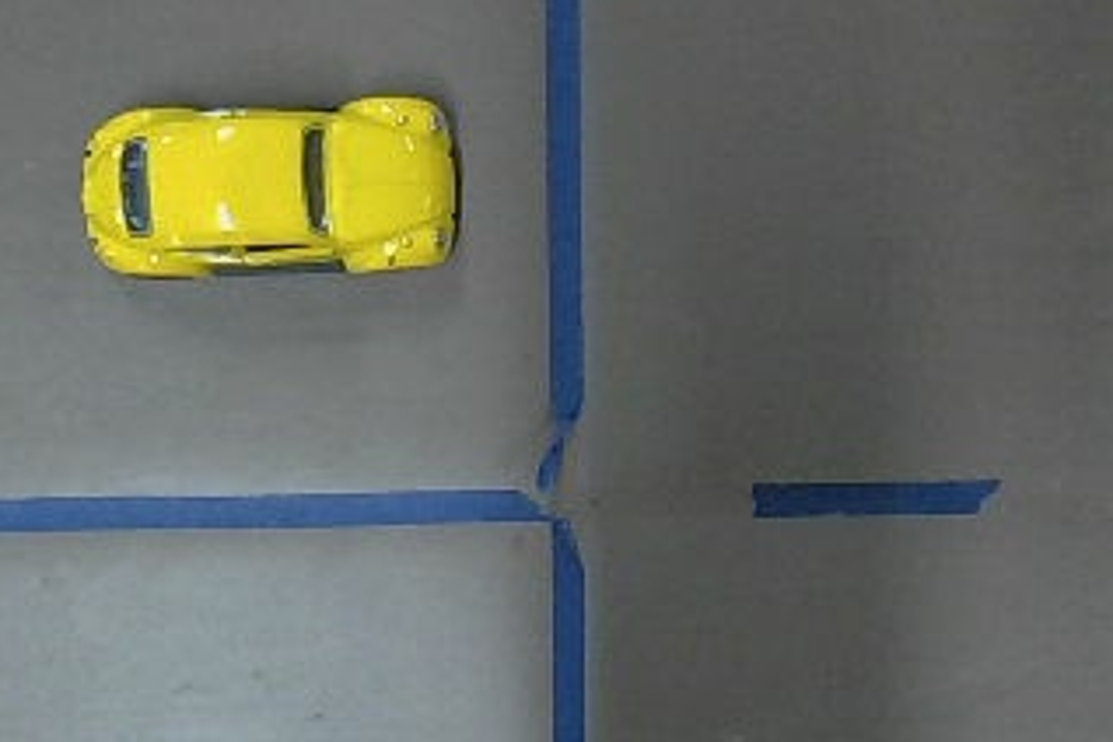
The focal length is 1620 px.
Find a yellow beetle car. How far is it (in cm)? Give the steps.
Location: (197, 194)
Opposite edges: (85, 200), (456, 179)
Size in the image = √((456 - 85)² + (200 - 179)²) = 372 px
Real size ≈ 10.5 cm
Distance from the camera = focal length · real size / size in the image = 1620 · 10.5 / 372 = 45.7 cm
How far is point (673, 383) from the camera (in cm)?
48.9
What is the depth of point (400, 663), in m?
0.503
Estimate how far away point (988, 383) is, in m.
0.488
